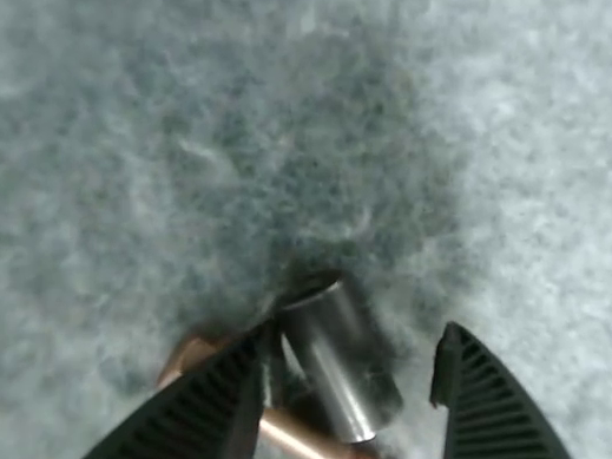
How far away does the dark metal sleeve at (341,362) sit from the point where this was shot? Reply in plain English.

Looks like 4.9in.

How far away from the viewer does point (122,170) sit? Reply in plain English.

Around 5.3in.

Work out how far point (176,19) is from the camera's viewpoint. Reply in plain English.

Roughly 5.1in.

